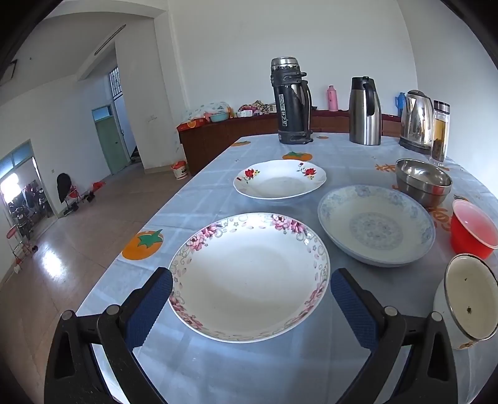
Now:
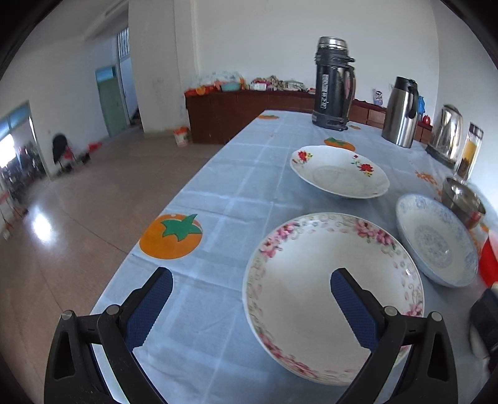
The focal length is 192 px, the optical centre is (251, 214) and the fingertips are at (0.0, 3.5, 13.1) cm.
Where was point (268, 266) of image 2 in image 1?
[194, 256]
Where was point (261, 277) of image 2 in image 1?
[187, 263]
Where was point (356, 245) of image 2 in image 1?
[275, 238]
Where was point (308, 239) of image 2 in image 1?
[231, 237]
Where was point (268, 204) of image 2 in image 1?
[213, 216]
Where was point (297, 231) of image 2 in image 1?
[220, 230]
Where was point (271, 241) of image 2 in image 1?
[197, 239]
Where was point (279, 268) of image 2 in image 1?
[205, 259]
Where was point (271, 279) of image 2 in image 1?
[197, 267]
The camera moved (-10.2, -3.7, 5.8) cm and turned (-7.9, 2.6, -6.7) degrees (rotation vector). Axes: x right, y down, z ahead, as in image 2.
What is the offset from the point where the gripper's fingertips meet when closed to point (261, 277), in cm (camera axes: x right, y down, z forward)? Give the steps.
In image 1: (187, 263)
Lens distortion: too large to triangulate
Depth by eye ~ 16.4 cm
Right of the camera ~ 1.0 cm
Down from the camera ~ 5.6 cm
Offset = (right, down, depth) - fingertips = (1.0, 5.6, 16.4) - (0.0, 3.5, 13.1) = (1.0, 2.1, 3.3) cm
If I closed now, would that point be between the fingertips? no
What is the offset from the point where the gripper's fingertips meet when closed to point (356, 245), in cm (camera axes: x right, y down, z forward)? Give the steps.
In image 1: (275, 238)
Lens distortion: too large to triangulate
Depth by eye ~ 19.2 cm
Right of the camera ~ 12.0 cm
Down from the camera ~ 3.6 cm
Offset = (right, down, depth) - fingertips = (12.0, 3.6, 19.2) - (0.0, 3.5, 13.1) = (12.0, 0.1, 6.1) cm
If I closed now, would that point be between the fingertips? no
